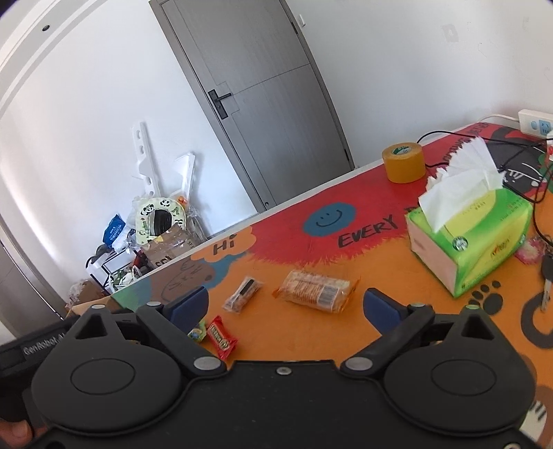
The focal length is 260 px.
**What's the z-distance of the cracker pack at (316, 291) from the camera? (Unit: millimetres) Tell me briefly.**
Looking through the camera, the cracker pack at (316, 291) is about 281 millimetres away.

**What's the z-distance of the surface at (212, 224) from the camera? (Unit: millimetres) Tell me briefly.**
Looking through the camera, the surface at (212, 224) is about 2024 millimetres away.

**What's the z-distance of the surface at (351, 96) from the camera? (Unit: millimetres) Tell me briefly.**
Looking through the camera, the surface at (351, 96) is about 1358 millimetres away.

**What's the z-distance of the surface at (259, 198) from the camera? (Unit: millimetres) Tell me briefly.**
Looking through the camera, the surface at (259, 198) is about 1989 millimetres away.

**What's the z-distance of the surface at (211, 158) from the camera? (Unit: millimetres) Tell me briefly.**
Looking through the camera, the surface at (211, 158) is about 1778 millimetres away.

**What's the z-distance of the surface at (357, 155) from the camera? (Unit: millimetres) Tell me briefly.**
Looking through the camera, the surface at (357, 155) is about 1784 millimetres away.

